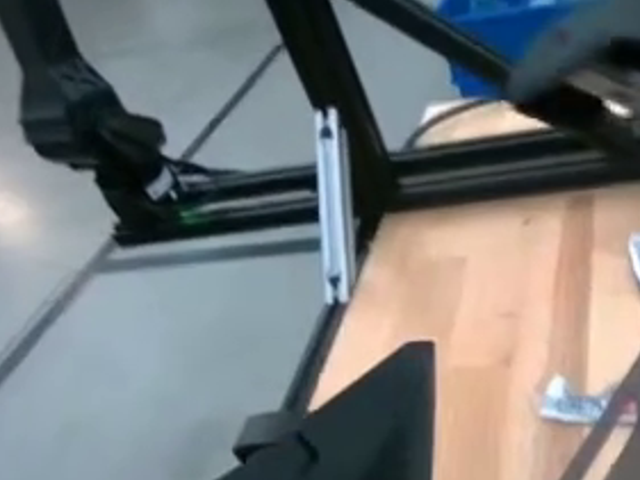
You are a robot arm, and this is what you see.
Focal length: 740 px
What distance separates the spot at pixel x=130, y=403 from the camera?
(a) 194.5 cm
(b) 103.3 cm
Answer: a
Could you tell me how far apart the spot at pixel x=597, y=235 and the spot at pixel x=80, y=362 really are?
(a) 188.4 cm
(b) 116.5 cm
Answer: a
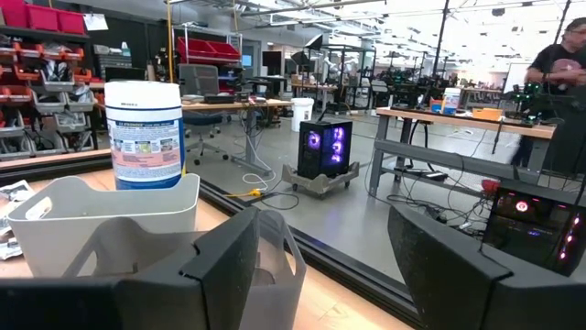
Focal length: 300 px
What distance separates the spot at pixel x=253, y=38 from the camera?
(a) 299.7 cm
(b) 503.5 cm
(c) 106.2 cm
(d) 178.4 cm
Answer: b
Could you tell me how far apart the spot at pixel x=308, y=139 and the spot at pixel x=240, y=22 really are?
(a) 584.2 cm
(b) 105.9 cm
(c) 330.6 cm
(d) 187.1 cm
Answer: c
